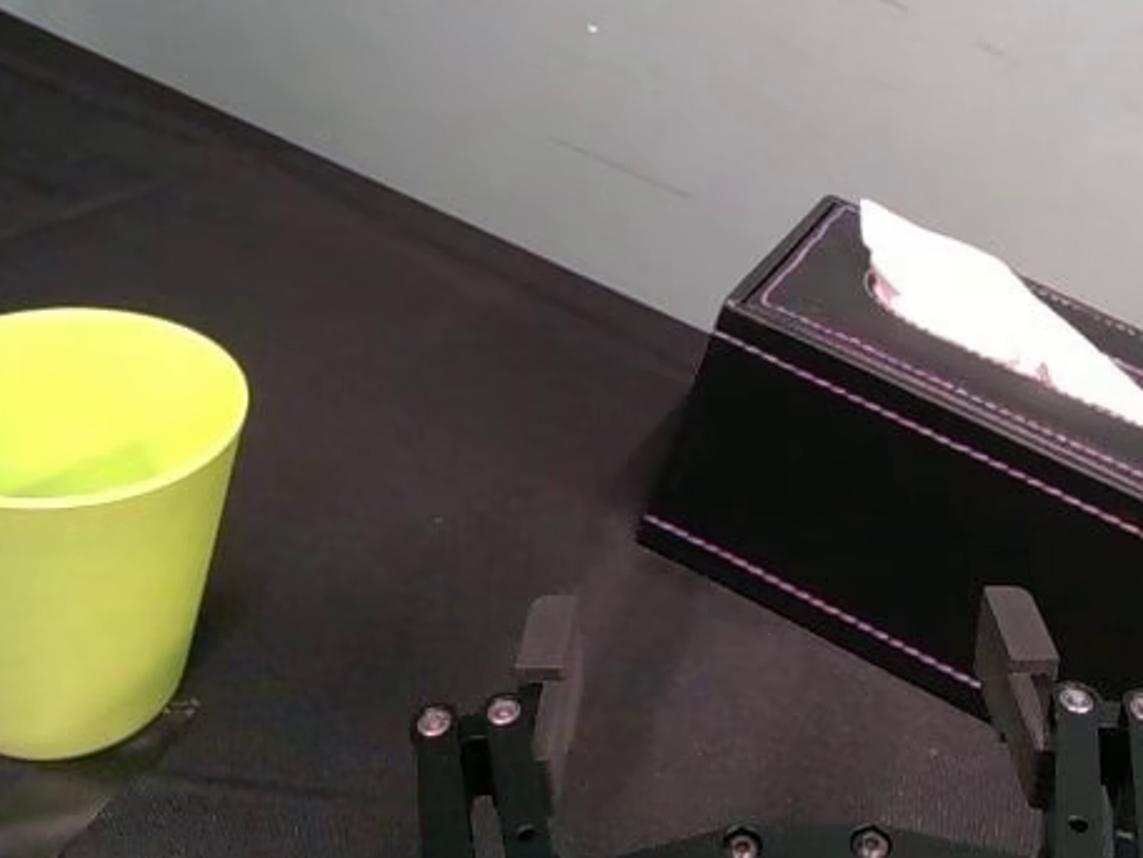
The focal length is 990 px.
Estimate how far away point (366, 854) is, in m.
0.216
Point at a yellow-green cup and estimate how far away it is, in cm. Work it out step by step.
Location: (71, 431)
Endpoints: (77, 308), (77, 754)
Size in pixels = 754 - 308 = 446 px
Real size ≈ 9.6 cm
Depth = focal length · real size / size in pixels = 990 · 9.6 / 446 = 21.3 cm
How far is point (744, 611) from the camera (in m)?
0.316
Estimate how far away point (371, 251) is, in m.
0.432
